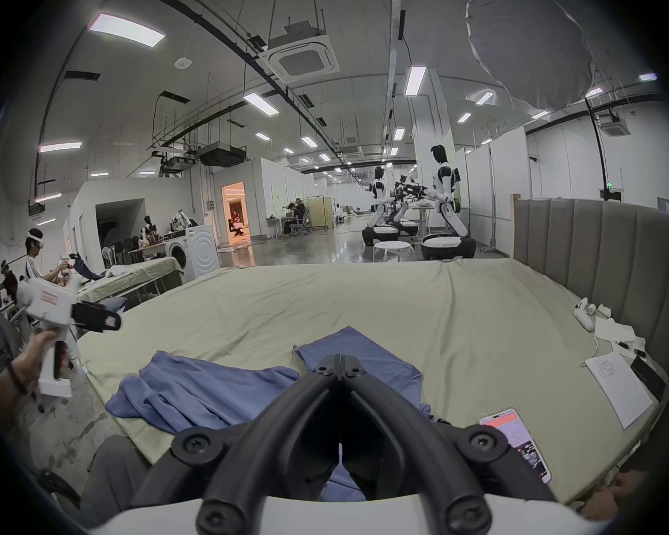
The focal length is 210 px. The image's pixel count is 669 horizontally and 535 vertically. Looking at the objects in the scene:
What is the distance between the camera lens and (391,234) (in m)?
3.87

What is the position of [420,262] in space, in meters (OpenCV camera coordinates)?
(0.469, -0.030, 1.070)

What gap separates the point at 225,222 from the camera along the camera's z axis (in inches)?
294.39

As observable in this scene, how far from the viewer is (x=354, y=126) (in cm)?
743.2

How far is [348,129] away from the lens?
24.757ft

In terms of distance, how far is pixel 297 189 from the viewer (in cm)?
811.8

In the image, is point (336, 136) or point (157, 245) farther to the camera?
point (336, 136)

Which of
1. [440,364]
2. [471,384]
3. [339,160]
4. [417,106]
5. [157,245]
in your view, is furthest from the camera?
[339,160]

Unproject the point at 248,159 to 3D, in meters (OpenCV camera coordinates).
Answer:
(-3.325, -4.190, 6.963)

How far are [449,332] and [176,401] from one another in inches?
23.69

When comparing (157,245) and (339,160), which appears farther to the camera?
(339,160)

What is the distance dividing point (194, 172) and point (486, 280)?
29.867ft

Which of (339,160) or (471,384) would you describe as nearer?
(471,384)

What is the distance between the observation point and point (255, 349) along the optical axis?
1.477ft

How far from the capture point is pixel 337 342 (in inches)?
17.76

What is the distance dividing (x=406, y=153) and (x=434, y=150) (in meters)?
6.25

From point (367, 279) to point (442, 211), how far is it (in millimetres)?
2072

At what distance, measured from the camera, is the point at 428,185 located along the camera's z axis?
534.9 cm

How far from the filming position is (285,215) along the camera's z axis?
7.73 metres

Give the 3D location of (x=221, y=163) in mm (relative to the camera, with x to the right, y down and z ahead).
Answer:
(-4135, -3831, 6317)

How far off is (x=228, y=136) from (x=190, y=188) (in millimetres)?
2581

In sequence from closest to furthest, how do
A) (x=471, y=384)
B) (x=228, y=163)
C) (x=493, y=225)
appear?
1. (x=471, y=384)
2. (x=493, y=225)
3. (x=228, y=163)

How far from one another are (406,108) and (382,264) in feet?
23.83
